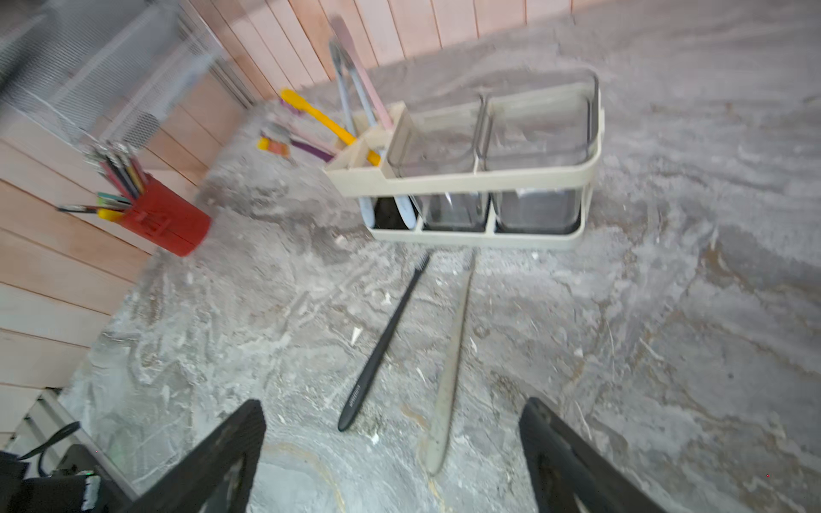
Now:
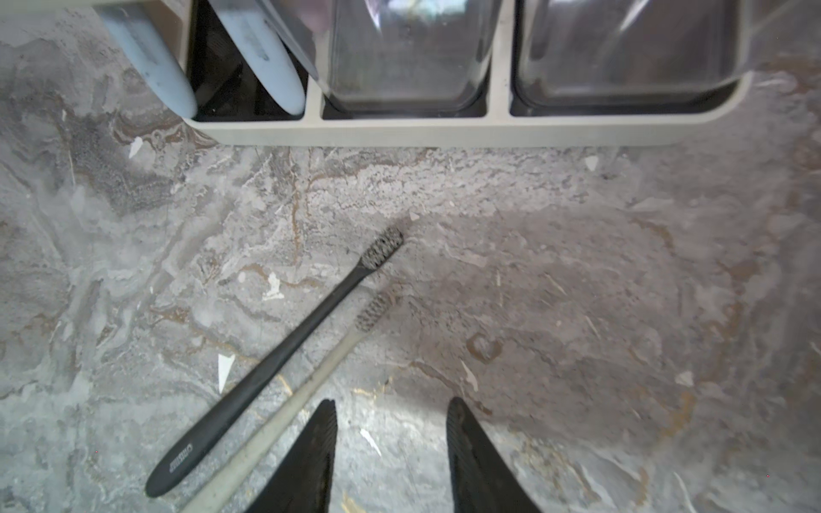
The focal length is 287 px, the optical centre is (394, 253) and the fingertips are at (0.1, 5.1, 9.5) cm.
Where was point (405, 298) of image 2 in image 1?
[446, 306]
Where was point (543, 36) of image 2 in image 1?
[502, 207]
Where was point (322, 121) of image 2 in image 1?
[421, 231]
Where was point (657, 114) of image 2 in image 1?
[552, 236]
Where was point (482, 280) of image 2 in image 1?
[482, 301]
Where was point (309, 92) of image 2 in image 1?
[418, 220]
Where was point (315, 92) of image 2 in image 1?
[420, 221]
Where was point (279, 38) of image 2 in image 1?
[412, 203]
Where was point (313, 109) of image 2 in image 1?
[418, 227]
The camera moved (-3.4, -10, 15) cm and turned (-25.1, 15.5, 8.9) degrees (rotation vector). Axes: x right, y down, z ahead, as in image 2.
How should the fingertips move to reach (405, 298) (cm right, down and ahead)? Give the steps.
In image 1: (446, 306)
Lens distortion: small
Without the rotation = (446, 306) rotated by (25.1, -15.5, -8.9) degrees = (365, 175)
Disparity in y = 175 - 298 = -123 px
Pixels from centre = 175 - 253 = -78 px
Depth = (focal length * move down - pixels from centre * move ahead) / disparity = (287 * (-10) - (-78) * 15) / (-123) = (-2870 - (-1170)) / (-123) = -1700 / (-123) = 13.8 cm
Right of the camera ~ 0.5 cm
Down from the camera ~ 2.0 cm
From the fingertips = (right, down, depth) - fingertips = (0.5, 2.0, 13.8) - (0.1, 5.1, 9.5) = (0.4, -3.1, 4.3) cm
Between the fingers? no
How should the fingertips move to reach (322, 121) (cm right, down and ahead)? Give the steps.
In image 1: (421, 231)
Lens distortion: small, but non-square pixels can throw off triangulation
Depth by eye ~ 12.9 cm
Right of the camera ~ -3.2 cm
Down from the camera ~ -5.5 cm
From the fingertips = (right, down, depth) - fingertips = (-3.2, -5.5, 12.9) - (0.1, 5.1, 9.5) = (-3.3, -10.6, 3.4) cm
Between the fingers? no
